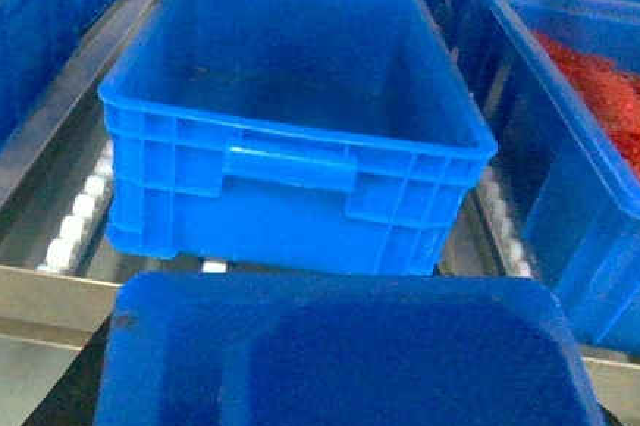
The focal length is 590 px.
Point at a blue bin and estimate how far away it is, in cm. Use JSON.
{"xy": [267, 85], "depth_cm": 87.4}
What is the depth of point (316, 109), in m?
0.832
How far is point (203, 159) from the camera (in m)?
0.488
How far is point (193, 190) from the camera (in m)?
0.507
